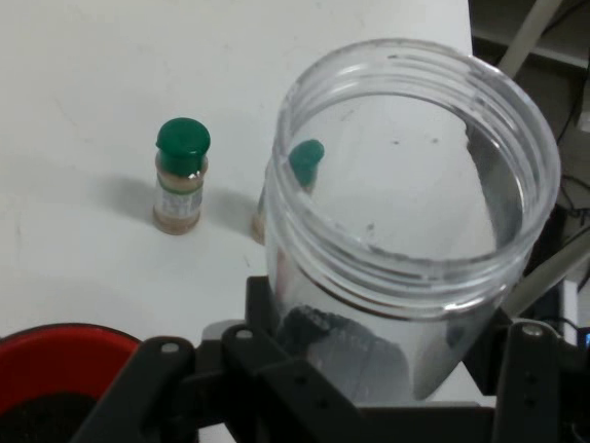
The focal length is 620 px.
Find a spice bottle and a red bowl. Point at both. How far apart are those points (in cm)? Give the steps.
Spice bottle: pixel (184, 139), depth ~ 42.3 cm
Red bowl: pixel (45, 360), depth ~ 38.7 cm
Offset in the image plane ~ 16.4 cm
Depth offset = 42.3 - 38.7 = 3.6 cm
Distance = sqrt(offset in the image plane**2 + depth offset**2) = sqrt(16.4**2 + 3.6**2) = 16.8 cm
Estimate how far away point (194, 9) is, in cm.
64.4
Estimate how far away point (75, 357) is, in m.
0.39
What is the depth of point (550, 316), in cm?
114.0
